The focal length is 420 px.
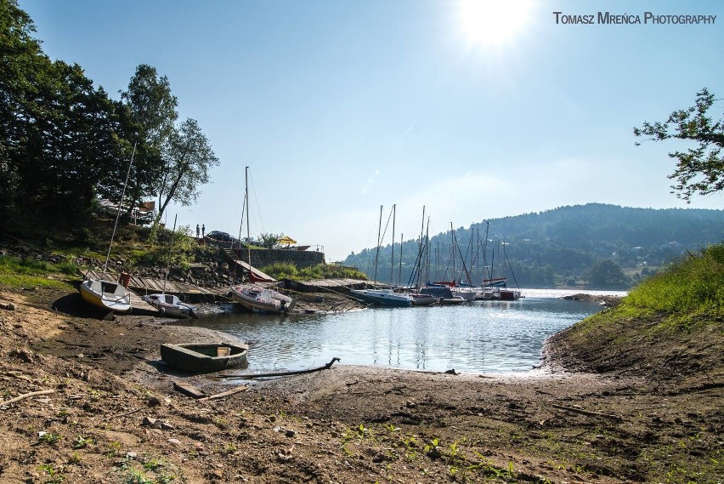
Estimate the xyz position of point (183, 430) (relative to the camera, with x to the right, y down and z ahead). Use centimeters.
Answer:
(-313, 332, 738)

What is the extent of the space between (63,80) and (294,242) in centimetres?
4321

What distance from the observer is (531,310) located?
65.2 m

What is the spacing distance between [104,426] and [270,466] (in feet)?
10.1

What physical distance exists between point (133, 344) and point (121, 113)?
3234cm

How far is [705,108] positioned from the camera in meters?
15.9

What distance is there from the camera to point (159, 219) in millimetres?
49344

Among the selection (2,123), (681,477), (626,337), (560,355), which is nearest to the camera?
(681,477)

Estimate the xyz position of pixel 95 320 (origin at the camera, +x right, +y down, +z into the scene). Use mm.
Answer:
(-14909, 4375, 23484)

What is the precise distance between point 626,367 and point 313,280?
162 ft

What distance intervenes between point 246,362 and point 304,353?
14.9ft

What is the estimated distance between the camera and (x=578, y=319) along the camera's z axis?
49938mm

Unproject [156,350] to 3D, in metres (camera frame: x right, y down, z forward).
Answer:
(-8.90, 4.68, 18.20)

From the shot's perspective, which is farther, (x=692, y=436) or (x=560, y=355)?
(x=560, y=355)

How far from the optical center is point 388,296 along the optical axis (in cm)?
6200

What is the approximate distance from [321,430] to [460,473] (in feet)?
10.4

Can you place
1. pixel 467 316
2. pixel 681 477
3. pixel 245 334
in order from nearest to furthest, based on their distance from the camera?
pixel 681 477, pixel 245 334, pixel 467 316

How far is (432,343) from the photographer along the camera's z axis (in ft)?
93.7

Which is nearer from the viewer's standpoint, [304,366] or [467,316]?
[304,366]

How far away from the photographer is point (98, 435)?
6496 millimetres

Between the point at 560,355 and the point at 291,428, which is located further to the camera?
the point at 560,355

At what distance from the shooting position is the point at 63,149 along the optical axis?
1539 inches

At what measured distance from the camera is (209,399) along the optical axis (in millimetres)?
11211
